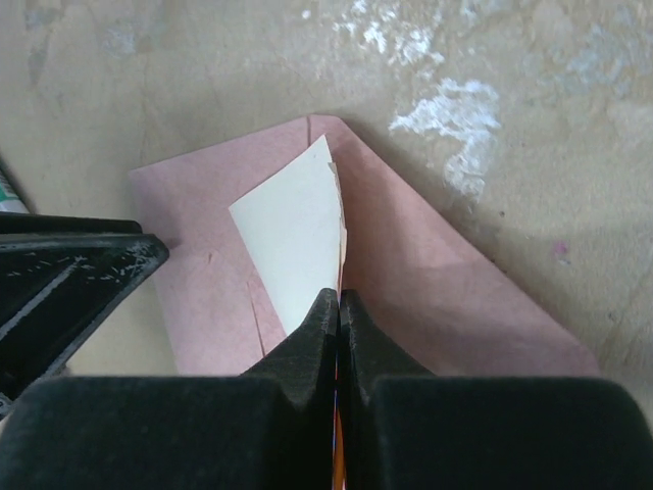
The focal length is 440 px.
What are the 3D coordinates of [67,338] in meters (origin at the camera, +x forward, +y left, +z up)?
(0.176, 0.102, -0.037)

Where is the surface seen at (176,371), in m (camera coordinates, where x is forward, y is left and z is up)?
(0.243, 0.082, -0.069)

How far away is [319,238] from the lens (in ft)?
0.525

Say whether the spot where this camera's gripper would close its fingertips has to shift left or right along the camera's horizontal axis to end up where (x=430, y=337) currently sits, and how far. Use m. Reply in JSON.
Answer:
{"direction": "right", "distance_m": 0.031}

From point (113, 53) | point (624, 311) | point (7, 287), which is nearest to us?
point (624, 311)

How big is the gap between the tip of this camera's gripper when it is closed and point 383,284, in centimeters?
2.2

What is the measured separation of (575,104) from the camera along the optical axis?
0.113 meters

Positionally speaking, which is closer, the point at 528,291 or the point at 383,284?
the point at 528,291

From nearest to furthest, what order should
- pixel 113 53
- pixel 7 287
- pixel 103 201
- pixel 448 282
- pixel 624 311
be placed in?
pixel 624 311 < pixel 448 282 < pixel 7 287 < pixel 113 53 < pixel 103 201

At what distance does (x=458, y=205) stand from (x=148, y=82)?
0.149m

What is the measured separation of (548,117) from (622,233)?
3.7 centimetres

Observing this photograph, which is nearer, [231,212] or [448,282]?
[448,282]

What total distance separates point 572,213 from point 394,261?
56mm

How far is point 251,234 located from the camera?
0.601 ft

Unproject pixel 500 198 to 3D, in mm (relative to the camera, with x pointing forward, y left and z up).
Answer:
(129, -51, 14)

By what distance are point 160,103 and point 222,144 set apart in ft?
0.132

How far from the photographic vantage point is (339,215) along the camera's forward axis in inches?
5.88

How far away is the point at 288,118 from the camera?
16.4 cm

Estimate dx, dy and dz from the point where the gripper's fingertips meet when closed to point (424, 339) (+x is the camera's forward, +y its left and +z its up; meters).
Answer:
(0.002, -0.030, -0.004)

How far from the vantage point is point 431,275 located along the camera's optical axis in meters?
0.144

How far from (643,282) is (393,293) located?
7.3cm

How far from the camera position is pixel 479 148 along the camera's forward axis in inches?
5.08

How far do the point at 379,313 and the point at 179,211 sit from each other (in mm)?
109

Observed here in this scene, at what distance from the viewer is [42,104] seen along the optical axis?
0.252 meters

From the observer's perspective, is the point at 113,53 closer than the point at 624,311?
No

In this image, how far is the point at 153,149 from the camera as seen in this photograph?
209 mm

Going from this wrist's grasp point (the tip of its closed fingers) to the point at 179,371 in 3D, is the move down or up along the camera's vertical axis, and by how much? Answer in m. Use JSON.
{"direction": "down", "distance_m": 0.040}
